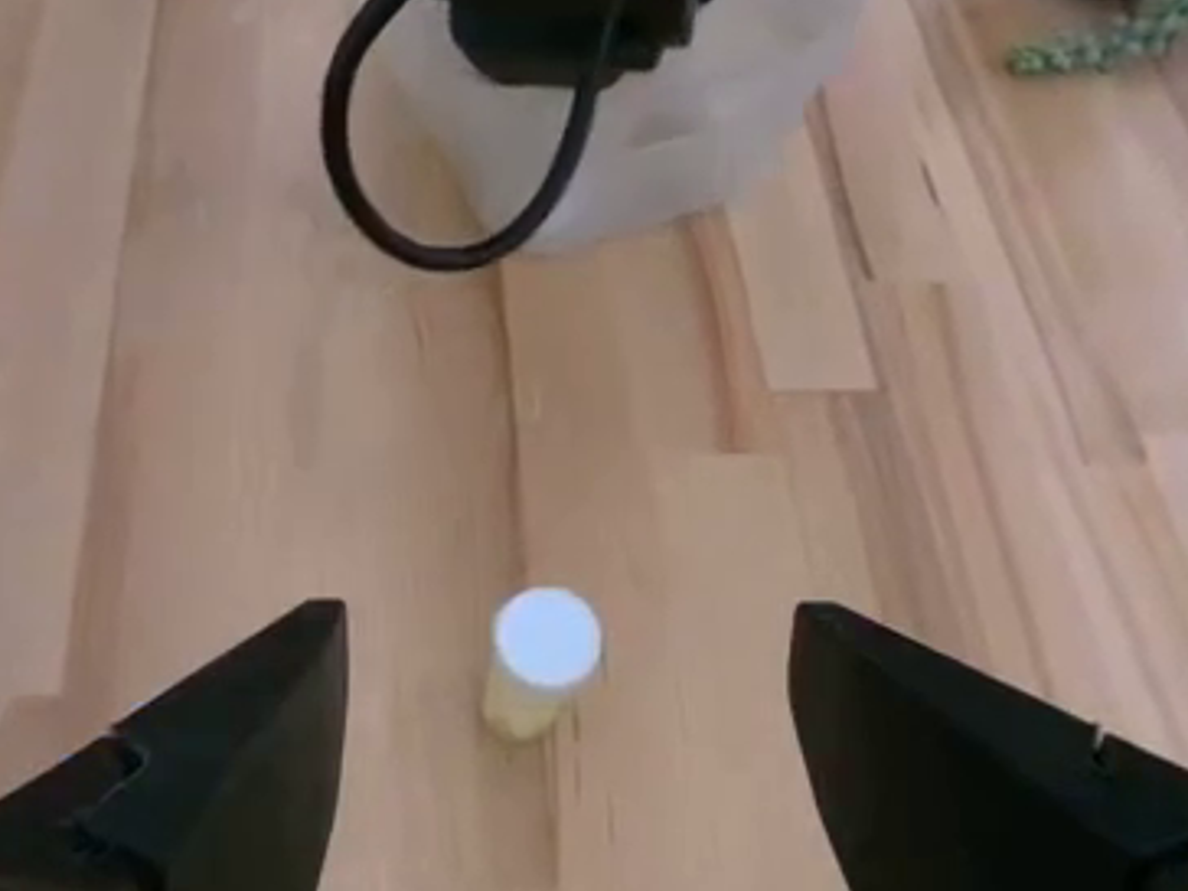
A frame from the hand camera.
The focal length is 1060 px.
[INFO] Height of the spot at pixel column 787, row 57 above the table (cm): 7.2
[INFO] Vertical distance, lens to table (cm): 30.6
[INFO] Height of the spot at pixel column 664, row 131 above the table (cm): 5.0
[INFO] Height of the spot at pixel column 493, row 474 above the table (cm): 0.0
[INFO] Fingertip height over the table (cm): 20.3
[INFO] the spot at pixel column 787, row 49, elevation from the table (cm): 7.4
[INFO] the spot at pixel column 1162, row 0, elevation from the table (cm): 2.5
